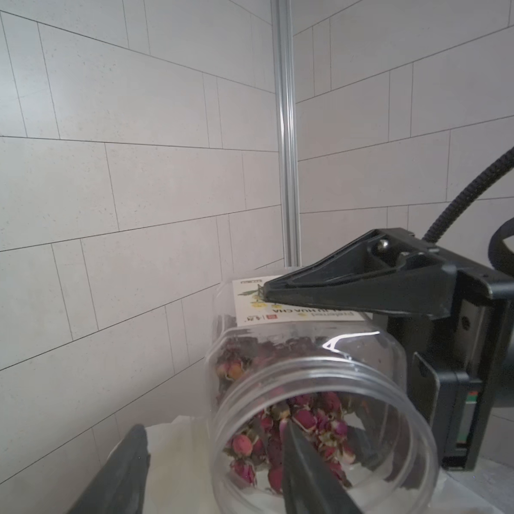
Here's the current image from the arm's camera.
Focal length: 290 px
Measured from the fingertips, the white paper label is 2.6 in away.
